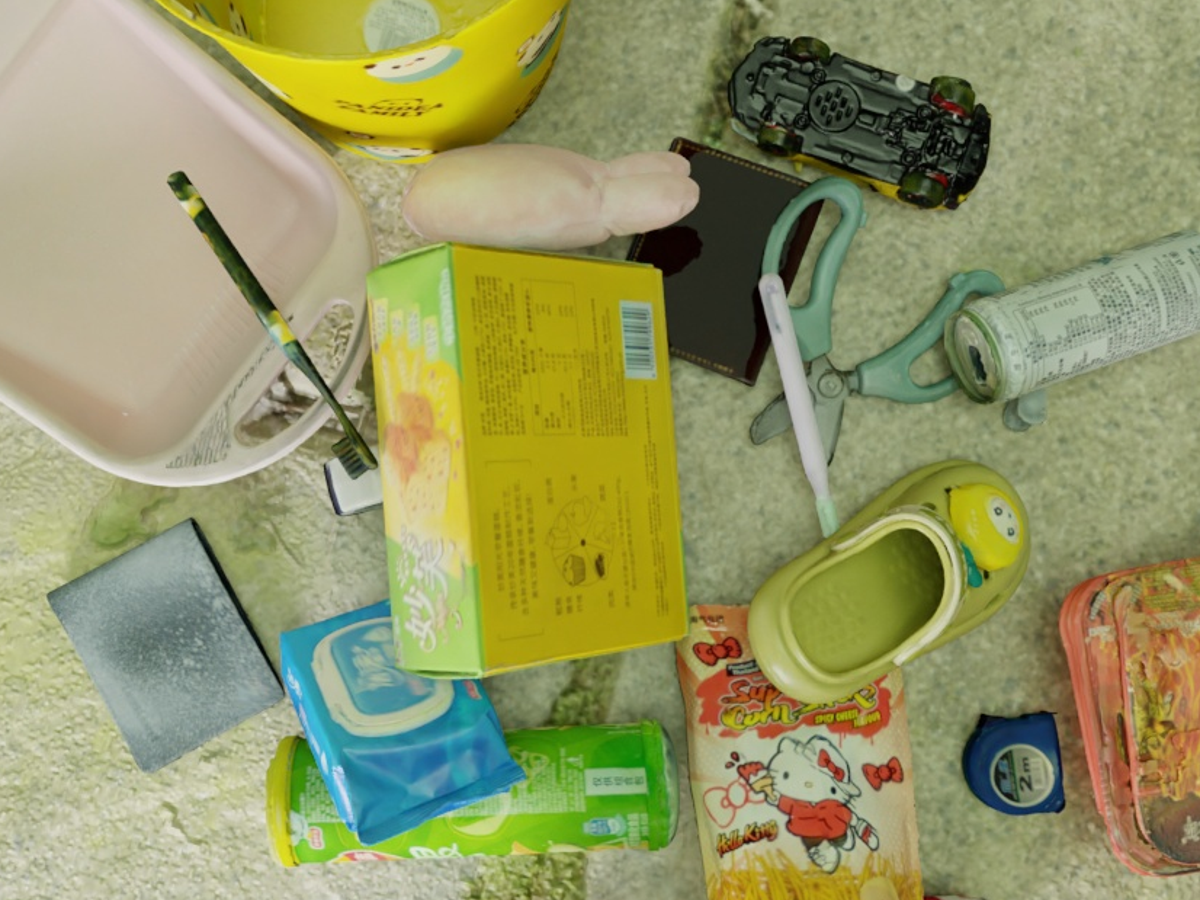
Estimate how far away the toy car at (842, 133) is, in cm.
76.0
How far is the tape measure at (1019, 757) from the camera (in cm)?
75.2
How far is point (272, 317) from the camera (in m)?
0.67
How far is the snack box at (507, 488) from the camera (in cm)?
70.0
